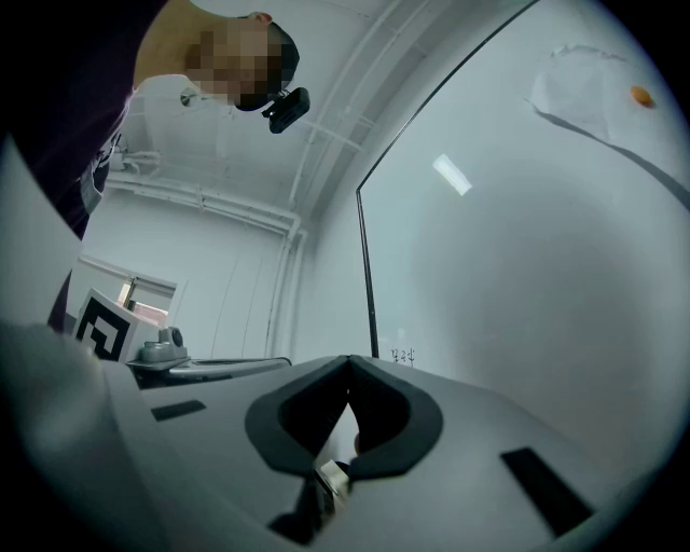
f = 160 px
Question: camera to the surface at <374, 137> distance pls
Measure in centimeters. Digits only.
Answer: 135.9

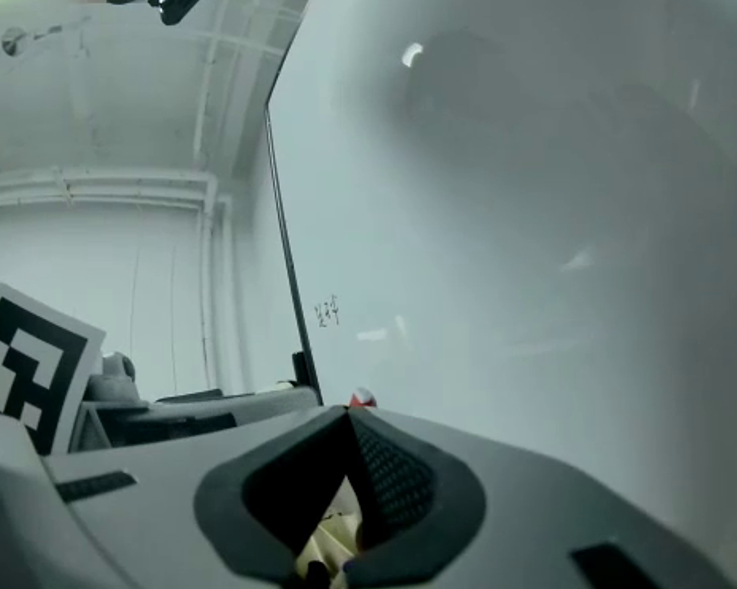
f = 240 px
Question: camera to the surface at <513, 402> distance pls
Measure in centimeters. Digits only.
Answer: 10.0

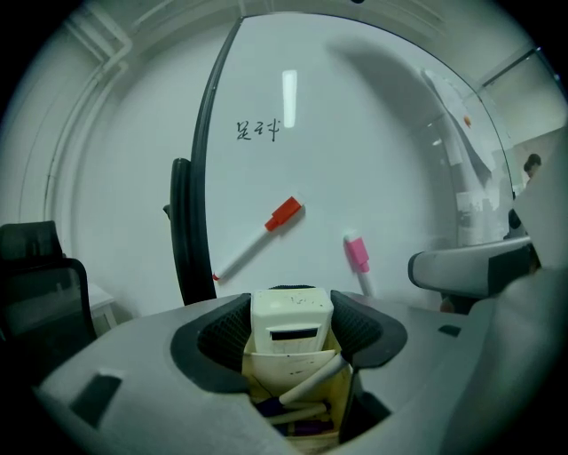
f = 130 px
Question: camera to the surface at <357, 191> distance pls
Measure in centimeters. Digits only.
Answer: 12.1

